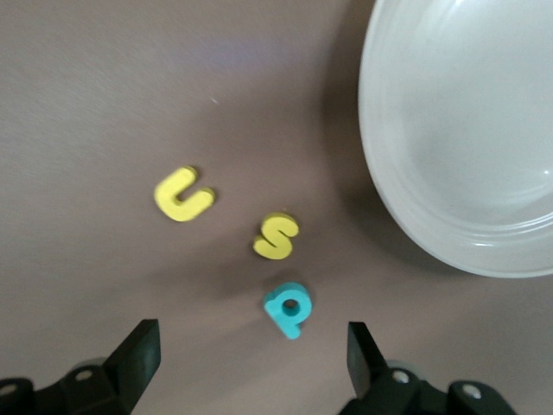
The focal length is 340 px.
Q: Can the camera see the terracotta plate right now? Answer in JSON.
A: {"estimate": false}
Q: Where along the depth axis is the spot at (504, 104), counting from the camera, in centimeters? Round it. Answer in JSON.
A: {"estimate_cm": 17}
Q: Depth-wise, which is further back, the spot at (18, 382) or the spot at (212, 268)? Answer in JSON.
A: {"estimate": "spot at (212, 268)"}
Q: Now find how far the spot at (251, 213) is from the beige plate at (406, 173). Give it in centimeters. Round it. Answer in JSON.
A: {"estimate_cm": 8}
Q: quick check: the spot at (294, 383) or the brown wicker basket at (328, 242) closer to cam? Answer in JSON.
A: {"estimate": null}
